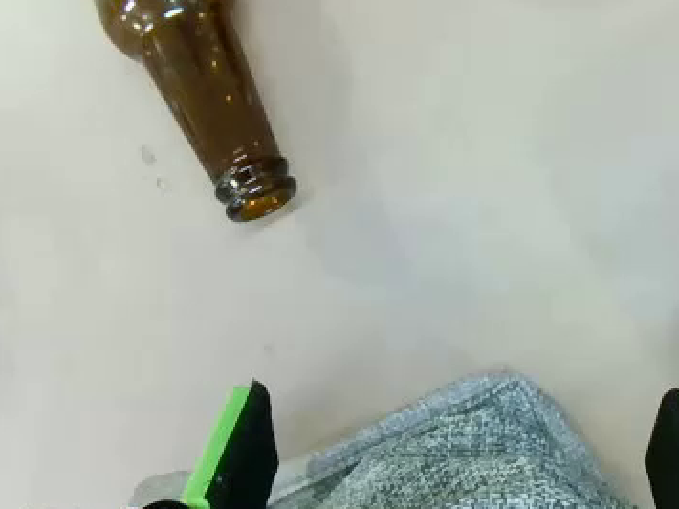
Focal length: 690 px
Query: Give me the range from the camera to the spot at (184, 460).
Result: 0.260 m
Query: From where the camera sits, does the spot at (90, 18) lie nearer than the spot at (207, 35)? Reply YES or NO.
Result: NO
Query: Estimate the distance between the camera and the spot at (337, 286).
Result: 0.248 m
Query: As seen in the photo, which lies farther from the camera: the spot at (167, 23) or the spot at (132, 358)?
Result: the spot at (132, 358)
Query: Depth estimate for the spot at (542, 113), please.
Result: 0.233 m
